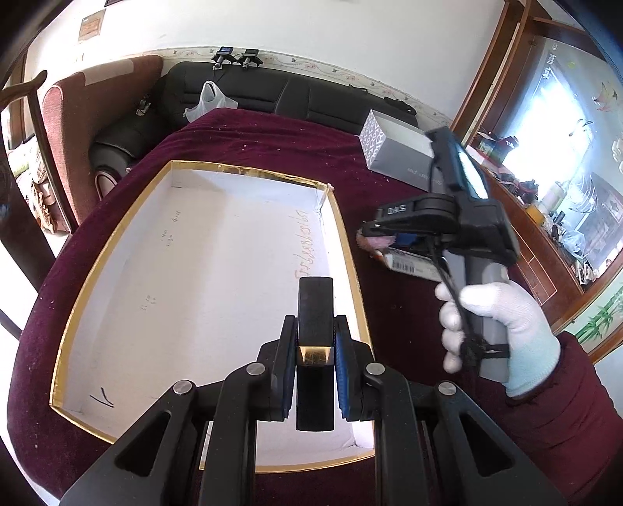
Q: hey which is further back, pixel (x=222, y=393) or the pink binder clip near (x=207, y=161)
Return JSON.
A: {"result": null}
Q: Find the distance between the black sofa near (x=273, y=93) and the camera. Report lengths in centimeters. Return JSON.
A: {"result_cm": 114.6}
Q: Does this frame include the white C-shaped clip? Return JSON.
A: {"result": false}
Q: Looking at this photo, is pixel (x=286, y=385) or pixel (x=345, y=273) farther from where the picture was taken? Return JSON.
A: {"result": "pixel (x=345, y=273)"}
